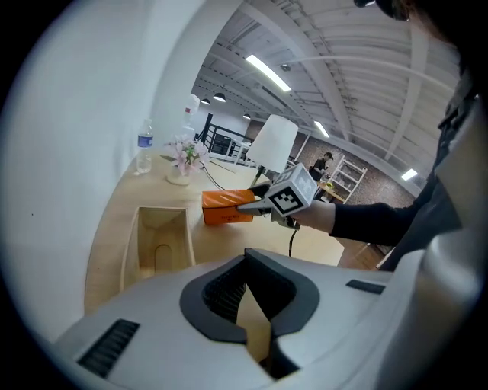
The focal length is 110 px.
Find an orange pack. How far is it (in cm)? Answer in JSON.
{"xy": [219, 205], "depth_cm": 29.3}
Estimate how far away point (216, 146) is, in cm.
382.1
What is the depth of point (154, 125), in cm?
66.6
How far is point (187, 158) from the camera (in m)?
0.38
